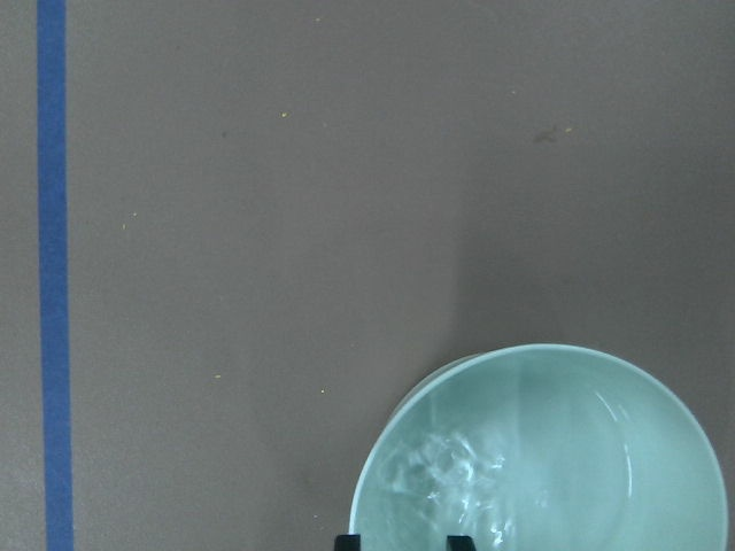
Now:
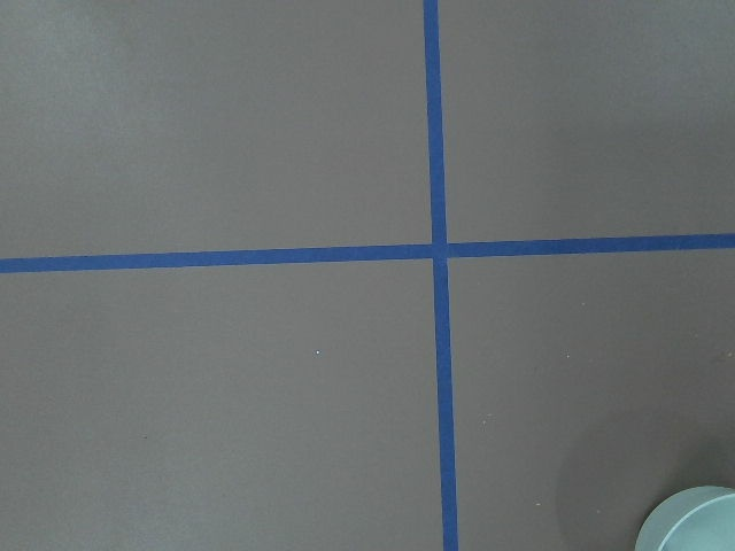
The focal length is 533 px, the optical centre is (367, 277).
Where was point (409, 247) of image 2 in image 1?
out of view
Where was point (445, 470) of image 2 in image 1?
[49, 309]
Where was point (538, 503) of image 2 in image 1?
[218, 374]
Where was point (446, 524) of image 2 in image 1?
[50, 405]
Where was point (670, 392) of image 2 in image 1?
[459, 189]
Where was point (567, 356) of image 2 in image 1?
[283, 113]
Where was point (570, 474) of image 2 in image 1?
[277, 326]
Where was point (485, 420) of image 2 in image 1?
[126, 223]
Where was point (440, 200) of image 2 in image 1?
out of view
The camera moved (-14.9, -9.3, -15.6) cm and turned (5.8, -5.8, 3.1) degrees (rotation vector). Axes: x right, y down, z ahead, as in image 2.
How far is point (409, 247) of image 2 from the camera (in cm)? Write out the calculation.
Match in image 1: out of view, so can't triangulate
Depth ≈ 36.5 cm
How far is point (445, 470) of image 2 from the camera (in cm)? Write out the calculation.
Match in image 1: (49, 309)
Lens distortion: small
With the camera's turn undone = (49, 309) rotated by (-5.8, 5.8, -3.1) degrees = (118, 376)
Disparity in x = 118 − 445 = -327 px
Pixels from centre = 118 − 367 = -249 px
Depth = (focal length × move right − pixels from centre × move ahead) / disparity = (533 × (-14.9) − (-249) × (-15.6)) / (-327) = (-7941.7 − 3884.4) / (-327) = -11826.1 / (-327) = 36.2 cm
